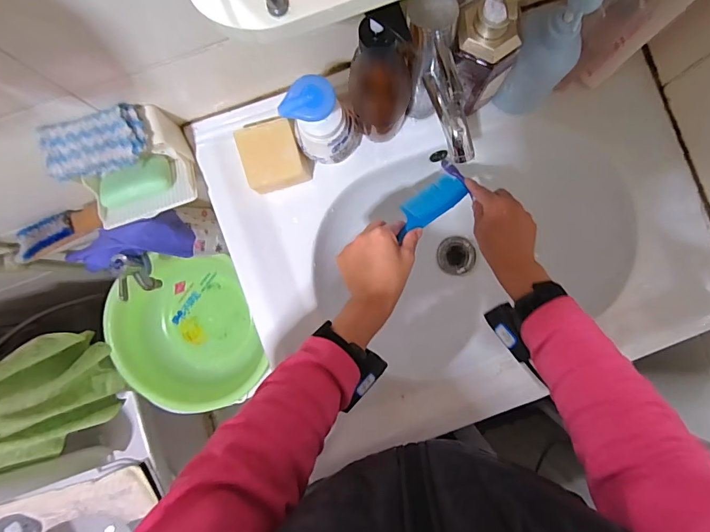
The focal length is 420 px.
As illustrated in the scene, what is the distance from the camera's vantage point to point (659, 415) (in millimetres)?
326

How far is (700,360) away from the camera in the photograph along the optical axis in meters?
0.62

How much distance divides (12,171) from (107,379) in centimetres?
41.1

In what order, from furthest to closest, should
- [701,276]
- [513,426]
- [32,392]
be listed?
[513,426], [32,392], [701,276]

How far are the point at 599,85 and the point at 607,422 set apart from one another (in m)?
0.43

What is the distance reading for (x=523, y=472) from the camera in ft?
0.84

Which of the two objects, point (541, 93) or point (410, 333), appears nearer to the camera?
point (541, 93)

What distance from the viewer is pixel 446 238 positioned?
2.297 ft

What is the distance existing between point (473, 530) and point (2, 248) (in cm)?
82.9

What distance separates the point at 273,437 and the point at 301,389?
1.86 inches

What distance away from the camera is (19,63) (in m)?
0.38

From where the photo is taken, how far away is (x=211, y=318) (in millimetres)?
981

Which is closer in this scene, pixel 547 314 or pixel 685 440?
pixel 685 440

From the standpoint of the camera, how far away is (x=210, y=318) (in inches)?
38.66

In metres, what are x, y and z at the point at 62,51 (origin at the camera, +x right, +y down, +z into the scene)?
(-0.245, -0.183, 0.387)

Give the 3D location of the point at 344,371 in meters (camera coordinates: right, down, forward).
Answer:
(-0.008, 0.102, 0.410)

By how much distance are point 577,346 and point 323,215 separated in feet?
1.15

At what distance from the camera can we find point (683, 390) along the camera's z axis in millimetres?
681

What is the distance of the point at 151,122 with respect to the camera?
1.614 ft

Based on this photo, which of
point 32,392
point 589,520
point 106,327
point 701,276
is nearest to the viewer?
point 589,520

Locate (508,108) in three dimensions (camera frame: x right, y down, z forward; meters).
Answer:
(0.210, -0.214, 0.553)

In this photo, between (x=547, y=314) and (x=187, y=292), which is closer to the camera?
(x=547, y=314)

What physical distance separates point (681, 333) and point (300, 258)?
50.9 centimetres
